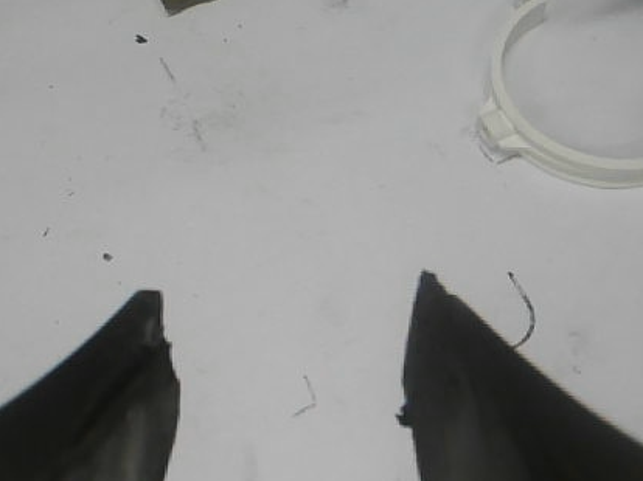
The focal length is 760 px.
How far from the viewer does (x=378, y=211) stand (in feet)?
1.287

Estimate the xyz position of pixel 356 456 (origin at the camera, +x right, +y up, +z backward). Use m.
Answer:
(0.015, -0.094, -0.344)

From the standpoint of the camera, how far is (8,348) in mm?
374

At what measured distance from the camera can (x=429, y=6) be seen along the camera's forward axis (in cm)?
44.6

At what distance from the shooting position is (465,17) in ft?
1.446

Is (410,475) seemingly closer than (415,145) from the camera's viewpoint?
Yes

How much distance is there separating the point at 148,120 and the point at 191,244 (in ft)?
0.275

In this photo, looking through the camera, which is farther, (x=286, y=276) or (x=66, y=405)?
(x=286, y=276)

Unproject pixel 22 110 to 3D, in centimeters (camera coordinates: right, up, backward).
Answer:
(-17.3, 7.5, -43.2)

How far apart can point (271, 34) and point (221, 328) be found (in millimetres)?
181

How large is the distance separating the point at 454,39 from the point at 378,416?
218mm

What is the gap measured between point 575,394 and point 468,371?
0.275 m

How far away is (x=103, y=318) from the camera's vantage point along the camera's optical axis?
376mm

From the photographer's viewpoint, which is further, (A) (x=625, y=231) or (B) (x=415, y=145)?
(B) (x=415, y=145)

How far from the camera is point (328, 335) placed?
14.45 inches

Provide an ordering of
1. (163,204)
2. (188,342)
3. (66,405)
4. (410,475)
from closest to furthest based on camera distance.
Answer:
(66,405) < (410,475) < (188,342) < (163,204)

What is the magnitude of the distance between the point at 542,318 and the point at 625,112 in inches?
5.00

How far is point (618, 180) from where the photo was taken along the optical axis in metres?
0.384

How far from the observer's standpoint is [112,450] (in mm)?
90

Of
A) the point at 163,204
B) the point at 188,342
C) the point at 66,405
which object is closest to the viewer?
the point at 66,405

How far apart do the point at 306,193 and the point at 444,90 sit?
9.9 cm

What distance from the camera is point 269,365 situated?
363 millimetres

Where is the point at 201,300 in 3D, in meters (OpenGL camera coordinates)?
(-0.060, -0.029, -0.379)
